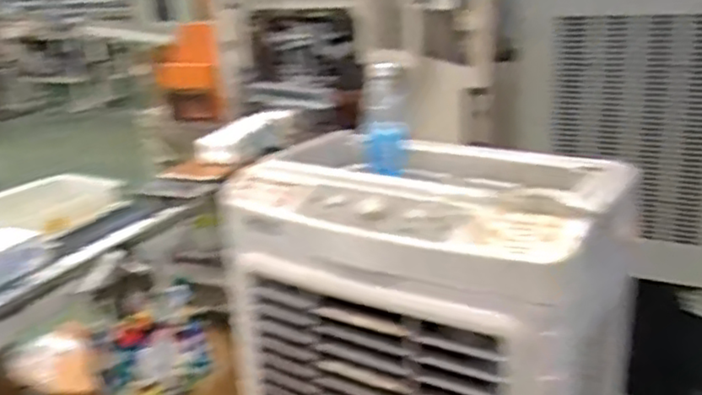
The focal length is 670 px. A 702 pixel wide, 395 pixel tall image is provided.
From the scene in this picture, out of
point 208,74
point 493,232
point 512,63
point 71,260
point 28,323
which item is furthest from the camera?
point 208,74

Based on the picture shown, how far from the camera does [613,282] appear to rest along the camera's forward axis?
968mm

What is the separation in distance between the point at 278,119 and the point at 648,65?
4.105 feet

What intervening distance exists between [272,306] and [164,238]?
1.135m

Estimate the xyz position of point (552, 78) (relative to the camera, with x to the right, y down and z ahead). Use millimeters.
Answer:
(625, -371, 2090)

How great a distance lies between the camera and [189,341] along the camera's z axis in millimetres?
1866

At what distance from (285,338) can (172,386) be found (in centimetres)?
89.9

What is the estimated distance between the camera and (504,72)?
7.503ft

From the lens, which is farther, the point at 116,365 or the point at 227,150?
the point at 227,150

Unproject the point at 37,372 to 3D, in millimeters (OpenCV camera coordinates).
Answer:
(-978, 546, 2099)

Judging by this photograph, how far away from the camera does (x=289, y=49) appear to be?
2734mm

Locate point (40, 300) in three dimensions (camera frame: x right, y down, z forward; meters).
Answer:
(-0.710, 0.237, 1.540)

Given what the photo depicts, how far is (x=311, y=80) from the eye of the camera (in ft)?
9.128

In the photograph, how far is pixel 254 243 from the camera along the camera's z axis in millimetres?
1066

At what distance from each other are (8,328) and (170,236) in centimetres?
66.6

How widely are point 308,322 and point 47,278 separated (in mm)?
890

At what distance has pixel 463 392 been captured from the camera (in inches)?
36.38

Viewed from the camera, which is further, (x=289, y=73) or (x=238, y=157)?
(x=289, y=73)

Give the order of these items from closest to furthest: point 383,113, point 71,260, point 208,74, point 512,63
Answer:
1. point 383,113
2. point 71,260
3. point 512,63
4. point 208,74

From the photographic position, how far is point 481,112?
1.861 meters

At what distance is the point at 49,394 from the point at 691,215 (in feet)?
6.689

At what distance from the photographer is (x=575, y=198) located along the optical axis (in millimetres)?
1072

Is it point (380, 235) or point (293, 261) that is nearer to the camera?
point (380, 235)
